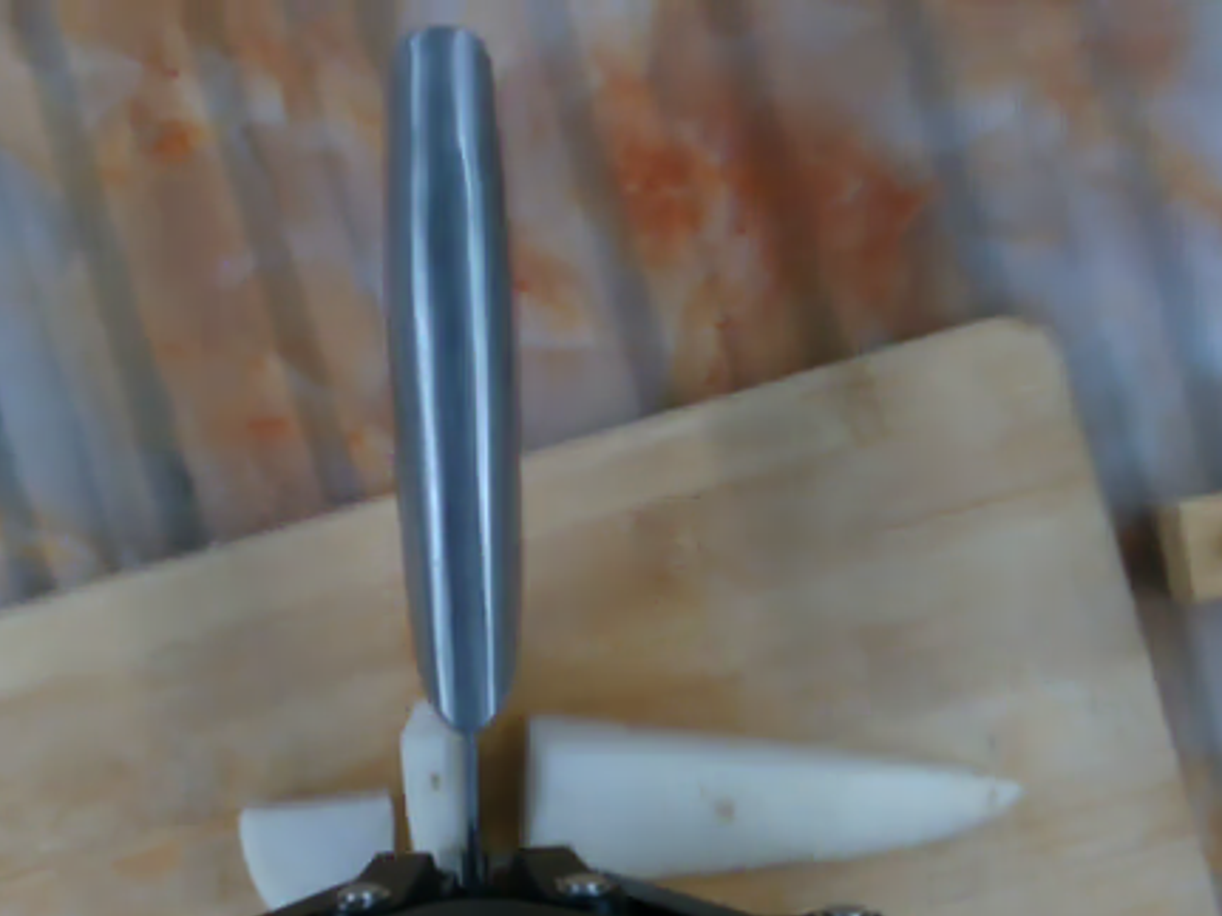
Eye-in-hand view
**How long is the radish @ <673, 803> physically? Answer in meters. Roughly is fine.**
It comes to about 0.09 meters.

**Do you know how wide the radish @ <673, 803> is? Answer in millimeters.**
About 26 millimeters across.

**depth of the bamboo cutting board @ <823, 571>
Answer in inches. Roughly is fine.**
It's 11 inches away.

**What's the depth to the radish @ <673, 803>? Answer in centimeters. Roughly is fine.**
About 27 centimeters from the camera.

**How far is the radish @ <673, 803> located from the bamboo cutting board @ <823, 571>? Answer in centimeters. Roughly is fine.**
About 6 centimeters.

